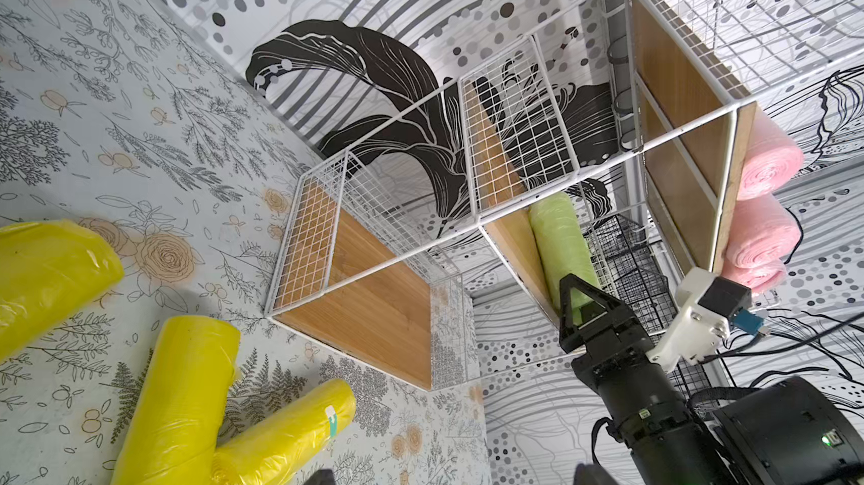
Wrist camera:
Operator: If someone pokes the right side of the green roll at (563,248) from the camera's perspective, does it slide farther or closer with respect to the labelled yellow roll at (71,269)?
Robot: closer
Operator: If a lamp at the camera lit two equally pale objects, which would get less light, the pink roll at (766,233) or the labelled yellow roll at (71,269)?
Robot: the pink roll
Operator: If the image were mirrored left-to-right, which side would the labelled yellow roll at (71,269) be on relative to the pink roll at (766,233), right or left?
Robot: right
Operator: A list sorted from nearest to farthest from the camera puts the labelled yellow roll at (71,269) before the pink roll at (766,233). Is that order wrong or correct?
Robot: correct
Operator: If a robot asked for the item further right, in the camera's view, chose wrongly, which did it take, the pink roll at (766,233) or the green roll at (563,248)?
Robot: the green roll
